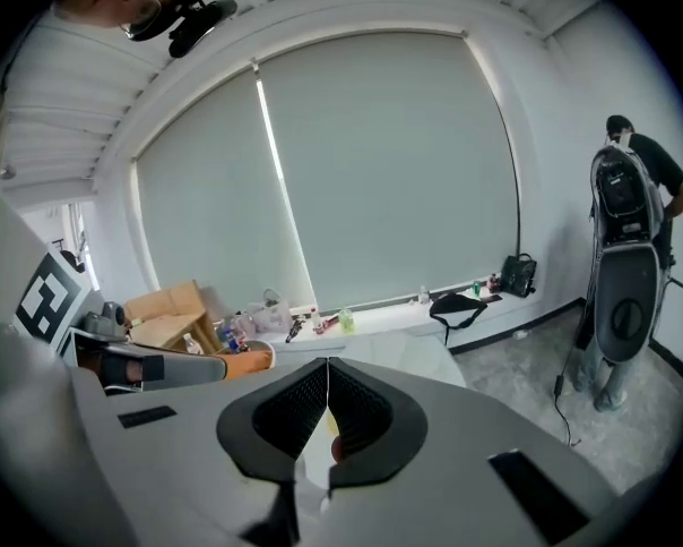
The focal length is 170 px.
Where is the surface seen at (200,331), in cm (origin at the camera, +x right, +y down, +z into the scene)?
(-111.1, 46.5, 109.1)

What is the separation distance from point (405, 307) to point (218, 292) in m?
1.577

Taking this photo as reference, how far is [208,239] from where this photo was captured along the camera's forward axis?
1167 millimetres

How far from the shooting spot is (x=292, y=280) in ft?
4.100

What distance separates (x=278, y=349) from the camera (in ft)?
3.976

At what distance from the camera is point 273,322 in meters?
1.248

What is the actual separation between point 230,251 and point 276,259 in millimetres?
404

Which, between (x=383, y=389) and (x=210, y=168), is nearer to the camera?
(x=383, y=389)

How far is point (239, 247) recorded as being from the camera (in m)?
1.185

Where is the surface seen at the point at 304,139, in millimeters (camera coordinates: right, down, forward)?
(-232, -867, 931)

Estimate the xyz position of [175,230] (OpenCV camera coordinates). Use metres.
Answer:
(-1.482, -0.382, 1.141)

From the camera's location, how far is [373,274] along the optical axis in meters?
1.202

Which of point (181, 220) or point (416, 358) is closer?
point (416, 358)

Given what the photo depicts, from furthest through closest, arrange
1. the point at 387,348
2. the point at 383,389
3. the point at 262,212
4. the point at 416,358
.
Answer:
1. the point at 262,212
2. the point at 387,348
3. the point at 416,358
4. the point at 383,389

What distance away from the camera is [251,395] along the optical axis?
2.27 inches

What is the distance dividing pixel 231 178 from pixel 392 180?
113.8 centimetres

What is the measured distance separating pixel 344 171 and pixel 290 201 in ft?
1.326

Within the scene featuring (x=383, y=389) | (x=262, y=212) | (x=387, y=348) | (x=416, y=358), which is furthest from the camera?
(x=262, y=212)

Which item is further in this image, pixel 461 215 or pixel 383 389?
pixel 461 215

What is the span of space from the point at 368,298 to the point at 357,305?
0.306 feet

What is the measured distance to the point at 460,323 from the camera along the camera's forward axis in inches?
41.08

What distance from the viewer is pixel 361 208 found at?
1065mm

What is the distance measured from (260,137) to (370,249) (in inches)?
43.37
